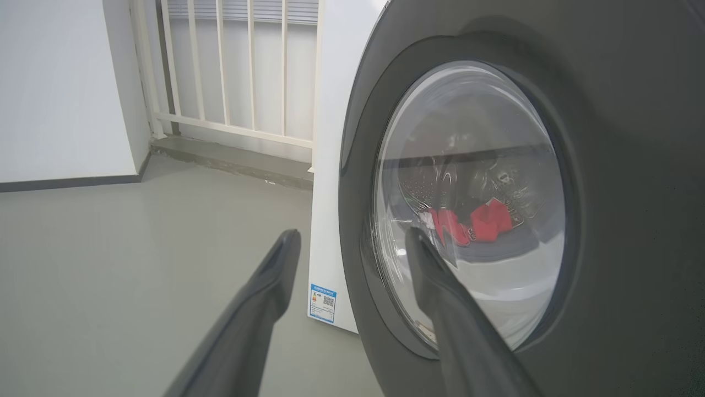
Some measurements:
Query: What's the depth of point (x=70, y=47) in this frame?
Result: 105.6 centimetres.
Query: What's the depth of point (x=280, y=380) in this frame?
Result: 55.7 centimetres.
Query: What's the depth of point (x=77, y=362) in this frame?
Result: 53.5 centimetres.
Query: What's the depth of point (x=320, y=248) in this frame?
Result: 58.7 centimetres.
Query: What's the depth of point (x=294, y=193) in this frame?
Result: 130.3 centimetres.
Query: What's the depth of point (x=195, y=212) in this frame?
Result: 110.6 centimetres.
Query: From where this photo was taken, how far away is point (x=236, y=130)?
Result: 137.4 centimetres.
